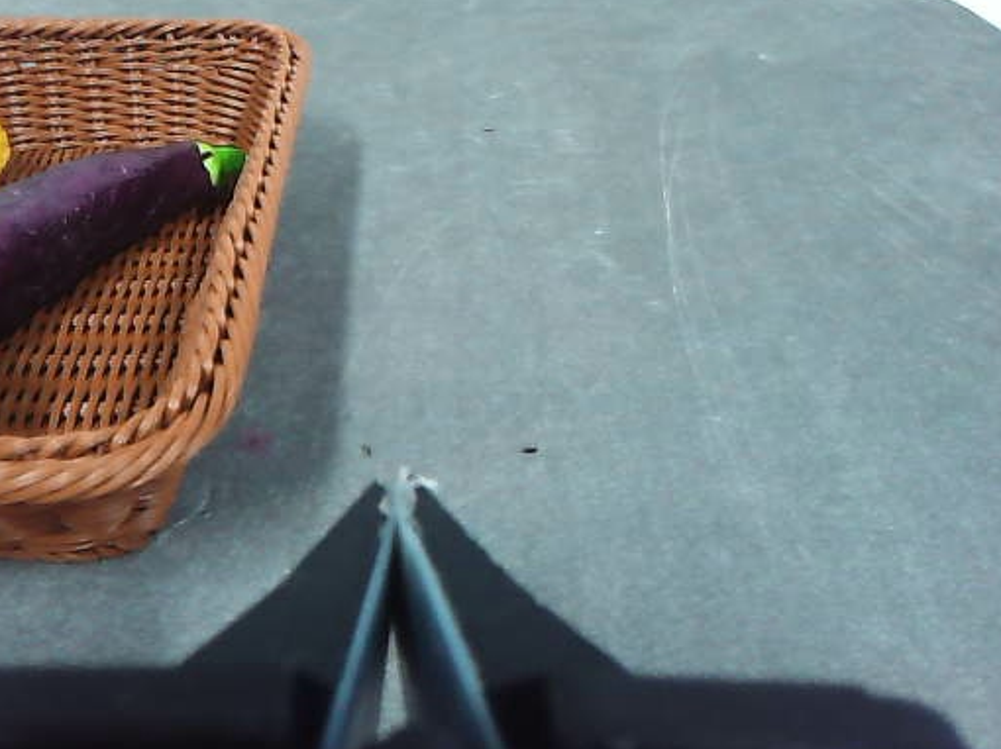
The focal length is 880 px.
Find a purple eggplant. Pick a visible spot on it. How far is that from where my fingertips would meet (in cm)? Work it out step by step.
Where the fingertips would meet: pixel (405, 501), depth ≈ 13.4 cm
Purple eggplant: pixel (12, 249), depth ≈ 28.0 cm
Ahead = object depth − fingertip depth = 28.0 − 13.4 = 14.6 cm
Right of the fingertips ≈ -12.4 cm
Down from the fingertips ≈ -5.1 cm
Distance = √(ahead² + right² + down²) = √(14.6² + (-12.4)² + (-5.1)²) = 19.8 cm
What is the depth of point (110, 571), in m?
0.24
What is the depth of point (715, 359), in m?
0.32
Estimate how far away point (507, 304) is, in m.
0.35
